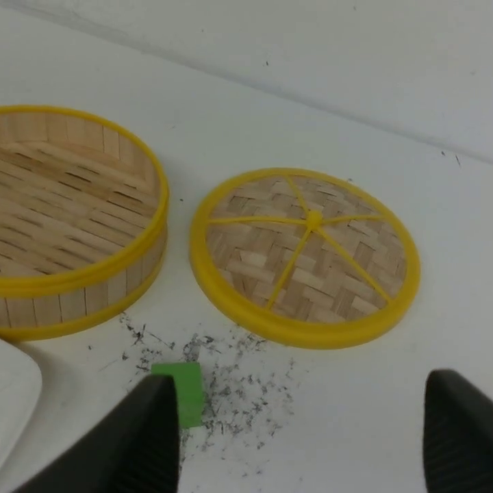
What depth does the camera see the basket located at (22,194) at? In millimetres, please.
about 547 millimetres

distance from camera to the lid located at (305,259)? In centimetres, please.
about 54.9 centimetres

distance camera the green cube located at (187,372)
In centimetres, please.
about 44.4 centimetres

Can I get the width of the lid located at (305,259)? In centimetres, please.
about 21.2 centimetres

